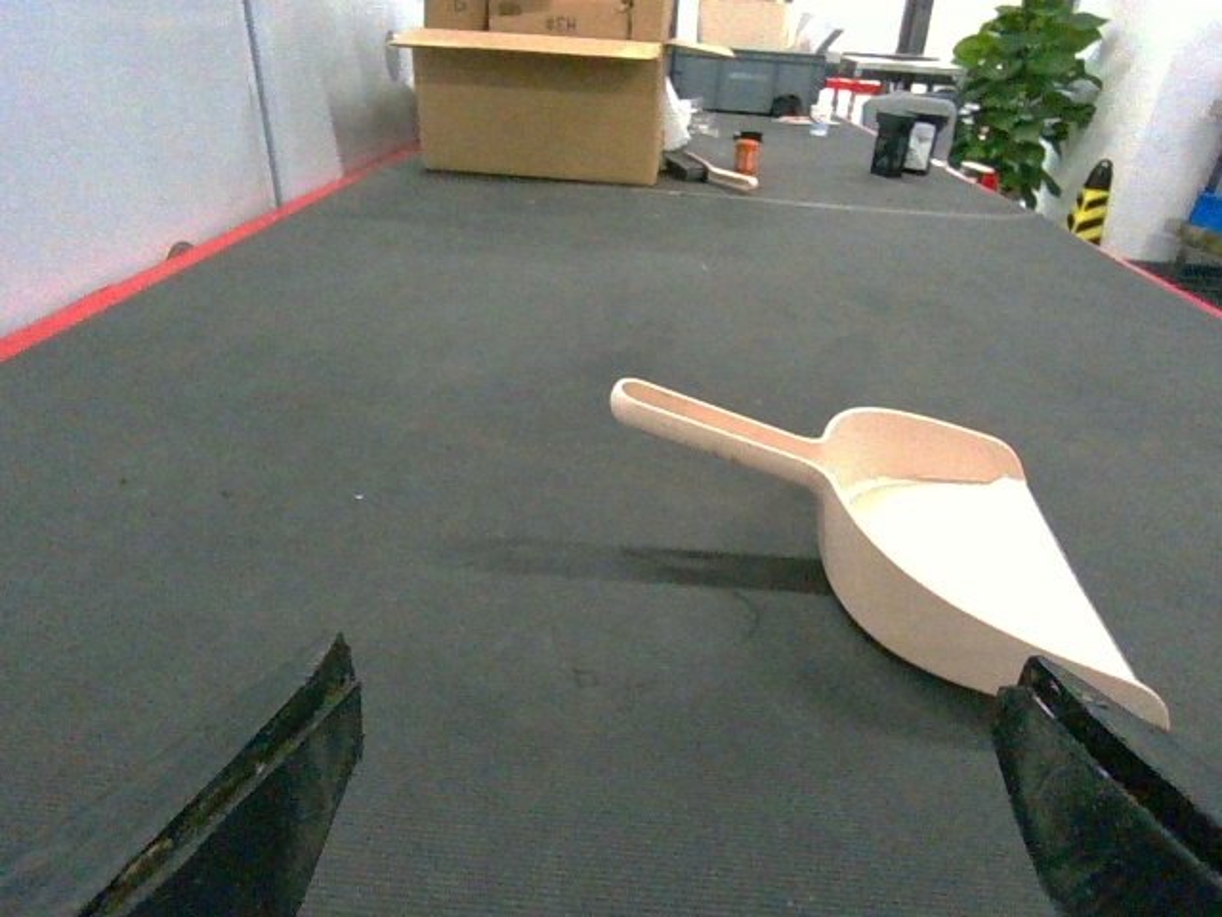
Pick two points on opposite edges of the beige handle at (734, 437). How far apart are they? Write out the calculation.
Physical span ≈ 12.1 cm
Endpoints: (611, 394), (822, 468)
Apparent span = √((822 - 611)² + (468 - 394)²) = 224 px
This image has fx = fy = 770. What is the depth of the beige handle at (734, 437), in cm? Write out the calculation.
Depth = focal length · physical span / apparent span = 770 · 12.1 / 224 = 41.6 cm
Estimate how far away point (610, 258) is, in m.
1.01
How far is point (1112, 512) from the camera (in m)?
0.53
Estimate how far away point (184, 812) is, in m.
0.07
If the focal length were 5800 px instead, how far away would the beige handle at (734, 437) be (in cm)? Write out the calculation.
Depth = focal length · physical span / apparent span = 5800 · 12.1 / 224 = 313.3 cm
